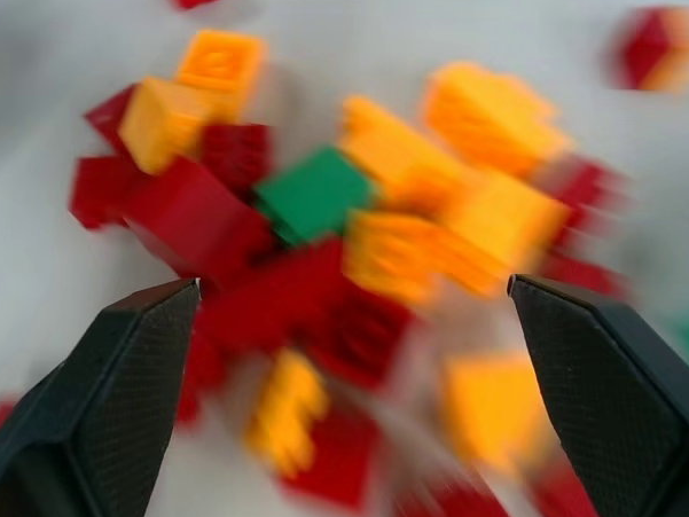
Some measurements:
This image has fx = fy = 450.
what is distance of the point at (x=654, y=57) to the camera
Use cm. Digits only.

20.8

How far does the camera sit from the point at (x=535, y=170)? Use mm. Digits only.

173

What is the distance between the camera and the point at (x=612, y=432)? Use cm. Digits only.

7.1

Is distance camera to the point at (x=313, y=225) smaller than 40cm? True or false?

true

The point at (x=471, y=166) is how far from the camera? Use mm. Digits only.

181

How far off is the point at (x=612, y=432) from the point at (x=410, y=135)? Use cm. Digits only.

12.8

